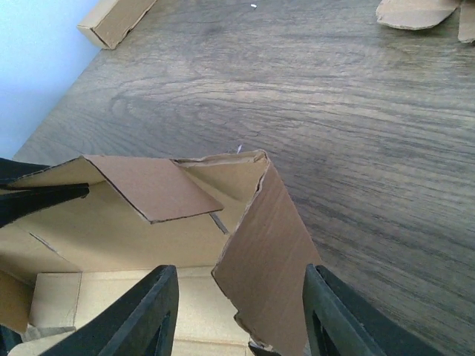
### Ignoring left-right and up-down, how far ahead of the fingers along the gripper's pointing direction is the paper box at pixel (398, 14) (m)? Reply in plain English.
Still 0.201 metres.

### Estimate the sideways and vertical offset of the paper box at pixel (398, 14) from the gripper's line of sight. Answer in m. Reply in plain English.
I'd say 0.129 metres to the right and 0.094 metres up.

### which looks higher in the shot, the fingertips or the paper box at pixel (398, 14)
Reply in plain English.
The paper box at pixel (398, 14) is higher in the shot.

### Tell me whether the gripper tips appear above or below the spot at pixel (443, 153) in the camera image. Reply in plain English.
In the camera image, the gripper tips are below the spot at pixel (443, 153).

